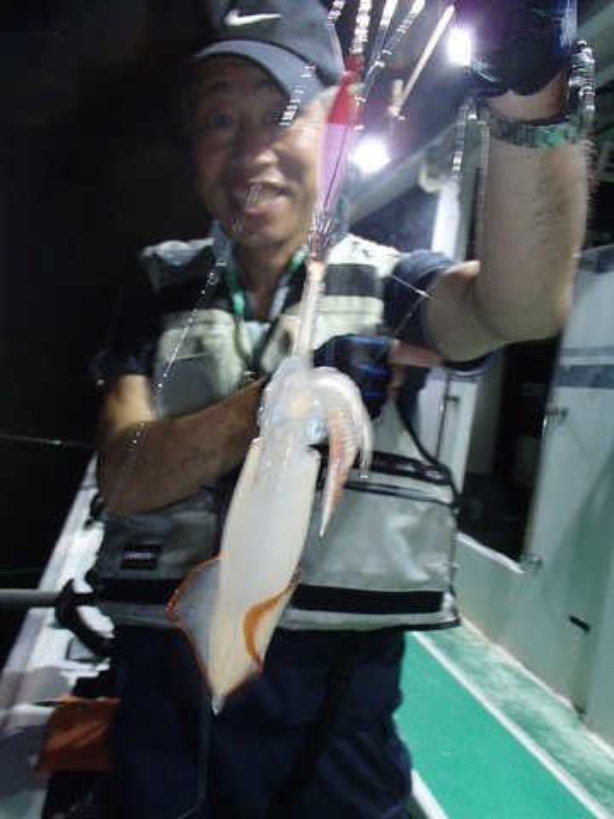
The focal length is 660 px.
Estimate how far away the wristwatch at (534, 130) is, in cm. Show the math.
Endpoints: (492, 136), (593, 54)
True size ≈ 8.3 cm
Size in the image = √((593 − 492)² + (136 − 54)²) = 130 px
Distance = focal length × true size / size in the image = 660 × 8.3 / 130 = 42.1 cm
